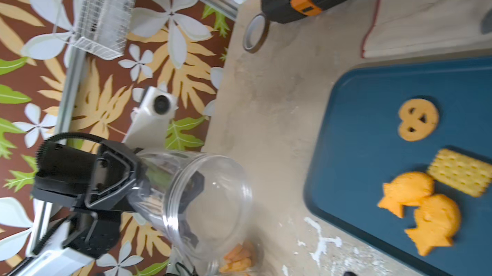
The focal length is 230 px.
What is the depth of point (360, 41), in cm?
37.3
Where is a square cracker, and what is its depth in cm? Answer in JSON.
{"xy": [463, 172], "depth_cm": 23.7}
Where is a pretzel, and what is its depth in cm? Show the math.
Location: (418, 118)
Endpoints: (418, 140), (419, 98)
Size in pixels = sqrt((419 - 418)^2 + (140 - 98)^2) = 42 px
Actual size ≈ 4.8 cm
Depth = focal length * actual size / size in pixels = 230 * 4.8 / 42 = 26.3 cm
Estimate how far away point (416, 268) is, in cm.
25.4
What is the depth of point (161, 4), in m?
0.700
